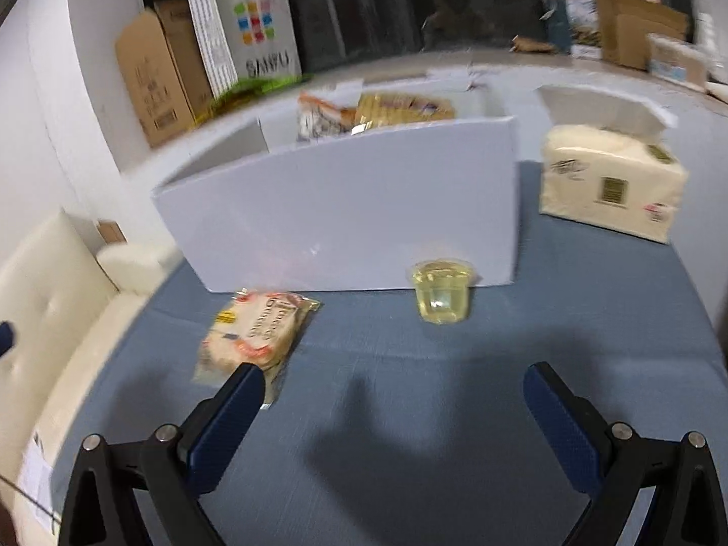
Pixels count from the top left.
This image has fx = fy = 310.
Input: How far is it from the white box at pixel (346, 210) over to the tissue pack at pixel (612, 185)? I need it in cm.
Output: 21.6 centimeters
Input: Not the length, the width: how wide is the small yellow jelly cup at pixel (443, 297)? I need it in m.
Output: 0.036 meters
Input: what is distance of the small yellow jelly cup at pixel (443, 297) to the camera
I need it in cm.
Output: 19.5 centimeters
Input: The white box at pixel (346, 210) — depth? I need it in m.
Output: 0.188 meters
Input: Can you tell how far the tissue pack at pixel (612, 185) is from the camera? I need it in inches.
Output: 8.0 inches
